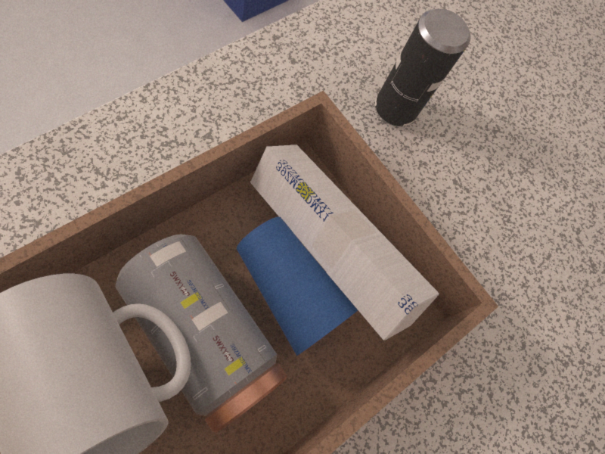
Is the box near (x=342, y=240) or is the can near (x=422, y=66) the farther one from the camera?
The can.

Is the spot at pixel (x=49, y=61) or is the jar near (x=205, y=326) the farther one from the camera?
The spot at pixel (x=49, y=61).

Is the mug near (x=77, y=371) or is the spot at pixel (x=209, y=404) the farther one from the camera?
The spot at pixel (x=209, y=404).

Is the spot at pixel (x=53, y=374) or is the spot at pixel (x=188, y=214) the farther one from the camera?
The spot at pixel (x=188, y=214).

